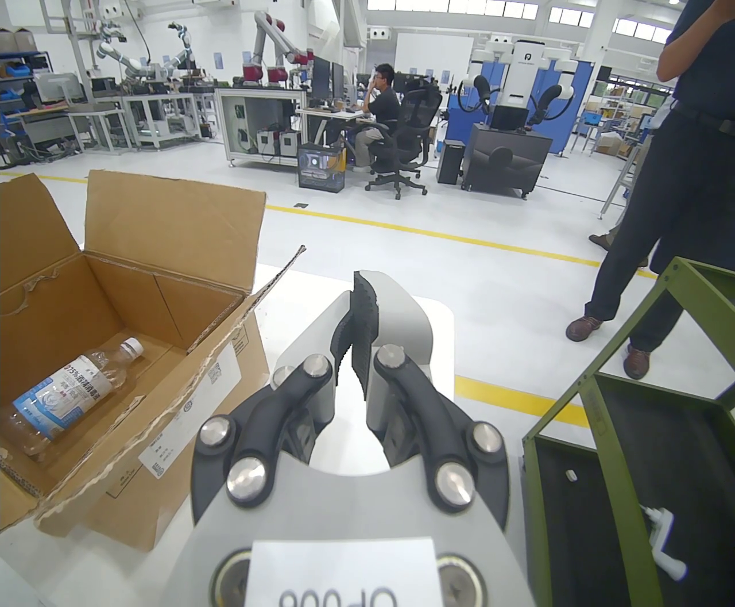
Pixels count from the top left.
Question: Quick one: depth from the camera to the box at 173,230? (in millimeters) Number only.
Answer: 349

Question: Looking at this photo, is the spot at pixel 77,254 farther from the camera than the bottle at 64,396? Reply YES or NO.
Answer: YES

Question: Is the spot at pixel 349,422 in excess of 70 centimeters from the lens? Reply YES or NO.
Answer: NO

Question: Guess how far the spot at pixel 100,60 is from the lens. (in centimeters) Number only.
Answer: 385.4

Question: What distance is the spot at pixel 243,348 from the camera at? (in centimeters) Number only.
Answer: 32.8

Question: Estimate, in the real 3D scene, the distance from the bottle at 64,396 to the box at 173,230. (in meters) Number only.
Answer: 0.241

